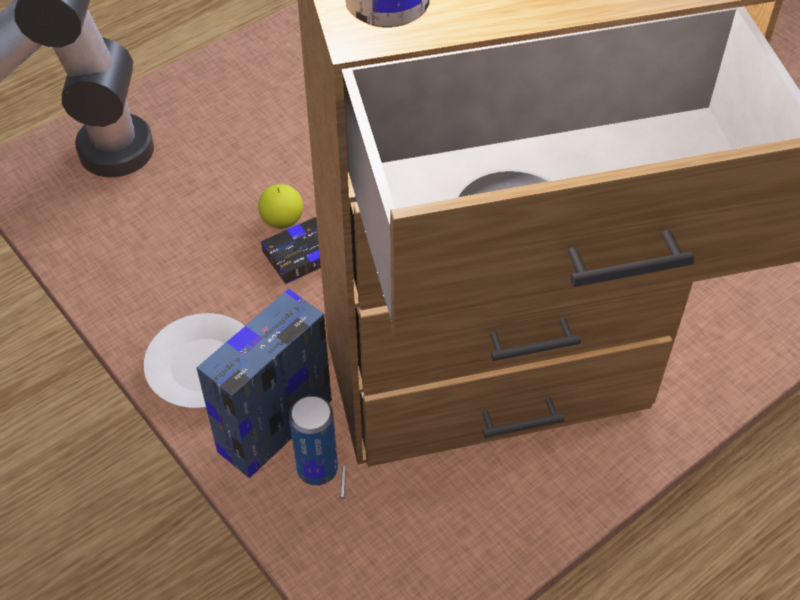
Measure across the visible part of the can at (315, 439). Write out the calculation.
True size ≈ 5.2 cm
Endpoints: (292, 442), (335, 438)
Size in pixels = sqrt((335 - 292)^2 + (442 - 438)^2) = 43 px
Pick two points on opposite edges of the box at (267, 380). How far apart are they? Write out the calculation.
True size ≈ 19.5 cm
Endpoints: (212, 432), (325, 327)
Size in pixels = sqrt((325 - 212)^2 + (432 - 327)^2) = 154 px
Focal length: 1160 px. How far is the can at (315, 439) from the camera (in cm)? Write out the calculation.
Distance = focal length * true size / size in pixels = 1160 * 5.2 / 43 = 140.3 cm
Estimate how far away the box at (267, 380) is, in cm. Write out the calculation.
Distance = focal length * true size / size in pixels = 1160 * 19.5 / 154 = 146.9 cm
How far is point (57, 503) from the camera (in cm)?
222.1
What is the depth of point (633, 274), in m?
0.93
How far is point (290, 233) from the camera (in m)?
1.69
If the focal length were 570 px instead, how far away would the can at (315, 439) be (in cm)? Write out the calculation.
Distance = focal length * true size / size in pixels = 570 * 5.2 / 43 = 68.9 cm
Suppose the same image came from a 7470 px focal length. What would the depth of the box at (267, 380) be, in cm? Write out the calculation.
Distance = focal length * true size / size in pixels = 7470 * 19.5 / 154 = 945.9 cm
